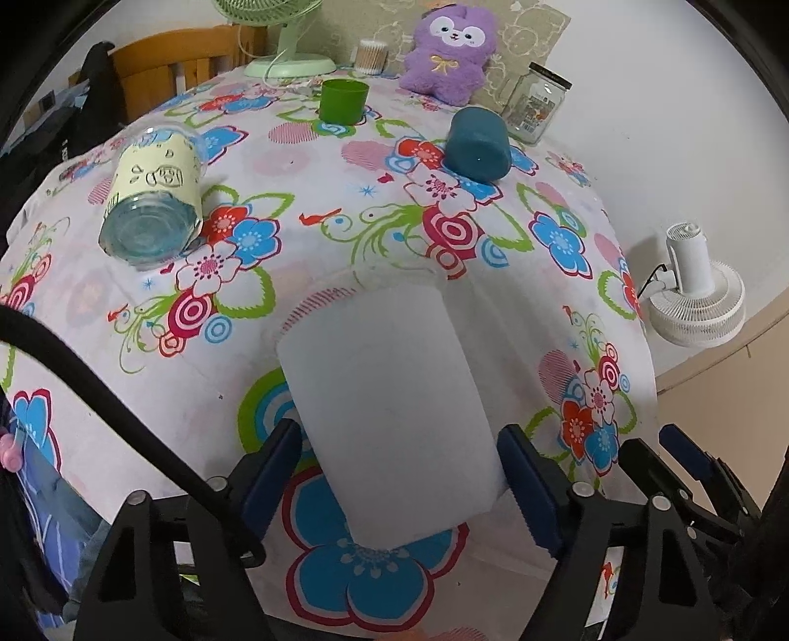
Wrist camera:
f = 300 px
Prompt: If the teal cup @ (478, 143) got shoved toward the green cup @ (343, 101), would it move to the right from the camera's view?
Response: no

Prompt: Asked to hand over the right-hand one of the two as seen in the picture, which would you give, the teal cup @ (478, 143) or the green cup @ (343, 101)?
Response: the teal cup

